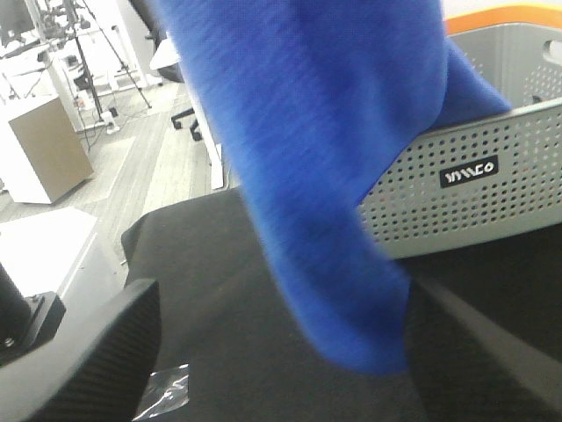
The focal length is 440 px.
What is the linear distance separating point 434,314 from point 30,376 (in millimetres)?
83

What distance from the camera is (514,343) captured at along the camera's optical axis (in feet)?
0.28

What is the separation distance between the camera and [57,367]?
0.07m

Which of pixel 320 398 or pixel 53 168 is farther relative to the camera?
pixel 53 168

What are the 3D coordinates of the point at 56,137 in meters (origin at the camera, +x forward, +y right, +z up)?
(2.438, -1.235, 0.320)

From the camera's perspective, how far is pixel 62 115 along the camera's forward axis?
246.7cm

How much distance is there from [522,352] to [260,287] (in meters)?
0.41

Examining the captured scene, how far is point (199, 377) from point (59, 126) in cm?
241.2

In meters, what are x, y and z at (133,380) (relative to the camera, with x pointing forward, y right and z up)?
(0.103, -0.034, -0.043)

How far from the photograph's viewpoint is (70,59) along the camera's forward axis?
10.983ft

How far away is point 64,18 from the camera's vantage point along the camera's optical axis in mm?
3174

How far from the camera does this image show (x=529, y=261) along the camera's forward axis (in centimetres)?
42.3

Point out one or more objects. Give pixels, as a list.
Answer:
- basket (474, 192)
- towel (308, 157)

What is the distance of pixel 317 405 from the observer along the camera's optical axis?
0.36 meters

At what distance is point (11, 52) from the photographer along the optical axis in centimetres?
291.4

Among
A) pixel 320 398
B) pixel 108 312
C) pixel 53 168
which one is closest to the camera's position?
pixel 108 312

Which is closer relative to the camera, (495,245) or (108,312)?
(108,312)

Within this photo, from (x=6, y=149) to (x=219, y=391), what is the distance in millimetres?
2388
